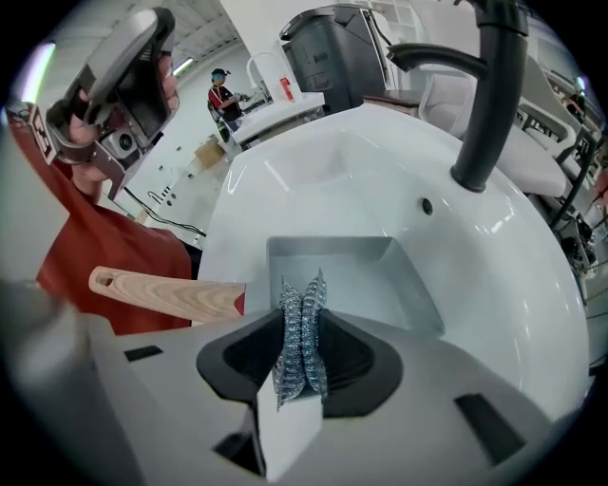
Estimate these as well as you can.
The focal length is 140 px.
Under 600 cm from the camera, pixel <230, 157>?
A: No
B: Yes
B
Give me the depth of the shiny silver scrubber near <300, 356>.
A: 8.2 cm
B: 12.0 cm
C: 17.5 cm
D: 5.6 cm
A
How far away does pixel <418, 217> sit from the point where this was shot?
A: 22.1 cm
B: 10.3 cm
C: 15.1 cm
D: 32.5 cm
C
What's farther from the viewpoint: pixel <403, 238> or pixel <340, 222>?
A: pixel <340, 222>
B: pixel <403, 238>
A
